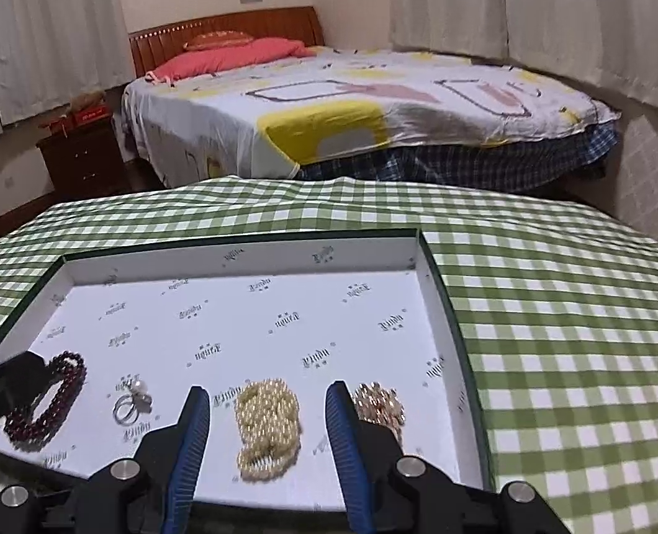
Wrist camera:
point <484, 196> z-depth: 0.48 m.
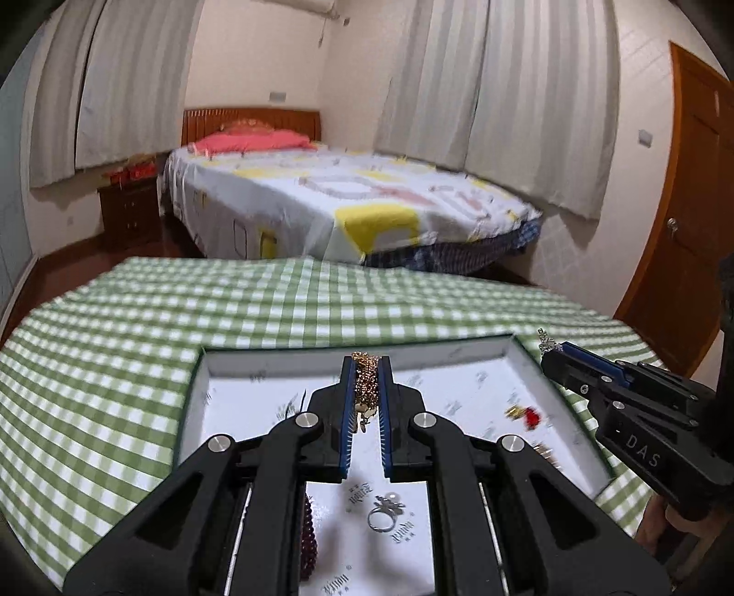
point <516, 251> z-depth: 1.39 m.
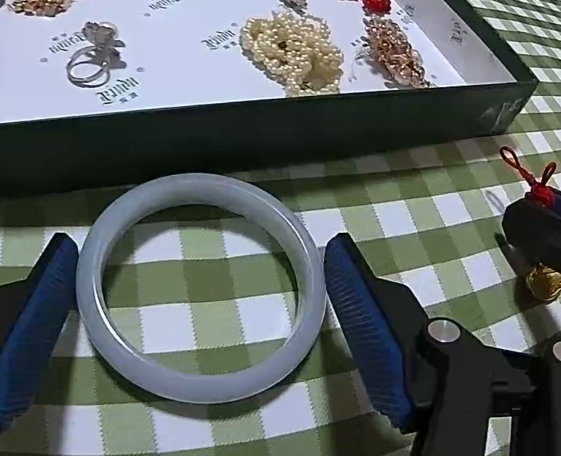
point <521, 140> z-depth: 0.21 m.
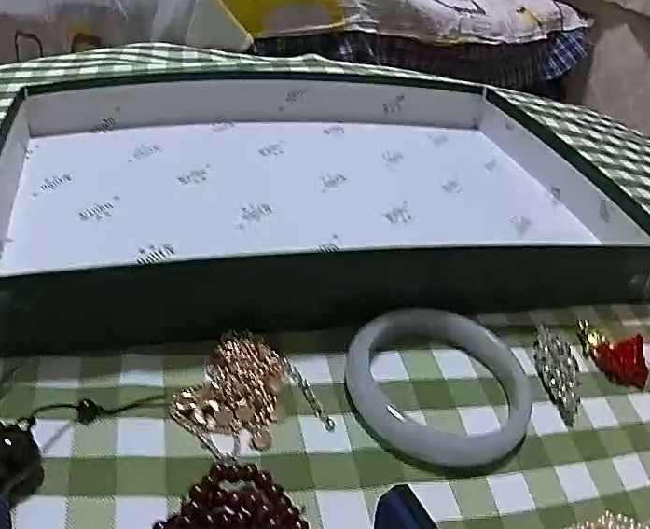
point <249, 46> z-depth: 0.61 m.
